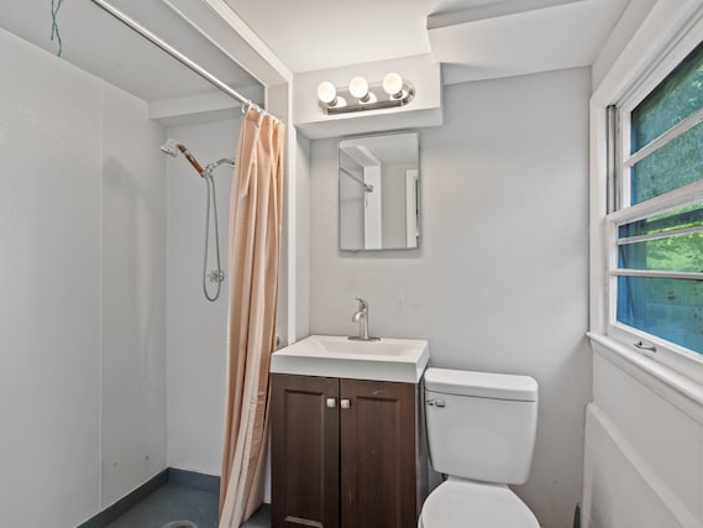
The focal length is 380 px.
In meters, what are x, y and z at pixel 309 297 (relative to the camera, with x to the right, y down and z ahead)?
(-0.24, 0.19, 2.22)

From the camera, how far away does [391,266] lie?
6.86 feet

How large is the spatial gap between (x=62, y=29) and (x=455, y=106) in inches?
70.6

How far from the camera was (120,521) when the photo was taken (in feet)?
6.75

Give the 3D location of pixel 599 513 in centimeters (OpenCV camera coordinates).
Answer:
(101, 101, 151)

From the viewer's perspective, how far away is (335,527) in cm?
167

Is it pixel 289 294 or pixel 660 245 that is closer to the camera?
pixel 660 245

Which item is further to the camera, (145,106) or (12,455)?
(145,106)

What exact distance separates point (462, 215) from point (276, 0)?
1.25m

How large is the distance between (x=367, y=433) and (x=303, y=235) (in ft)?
3.56

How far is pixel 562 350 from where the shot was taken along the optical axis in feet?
5.87

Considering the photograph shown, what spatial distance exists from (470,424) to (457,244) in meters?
0.87

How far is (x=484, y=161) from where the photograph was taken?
1.93 metres

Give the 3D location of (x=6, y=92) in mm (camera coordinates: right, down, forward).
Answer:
(-1429, -713, 1650)

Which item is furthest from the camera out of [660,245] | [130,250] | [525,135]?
[130,250]

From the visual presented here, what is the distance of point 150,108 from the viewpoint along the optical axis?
2.35 m

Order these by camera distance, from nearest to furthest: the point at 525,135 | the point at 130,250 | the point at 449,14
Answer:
the point at 449,14
the point at 525,135
the point at 130,250

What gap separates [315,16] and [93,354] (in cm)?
194

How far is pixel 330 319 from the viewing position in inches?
86.2

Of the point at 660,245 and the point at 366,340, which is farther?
the point at 366,340

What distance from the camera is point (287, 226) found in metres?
2.01

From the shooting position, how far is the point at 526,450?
154 centimetres

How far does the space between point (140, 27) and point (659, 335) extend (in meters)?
1.99
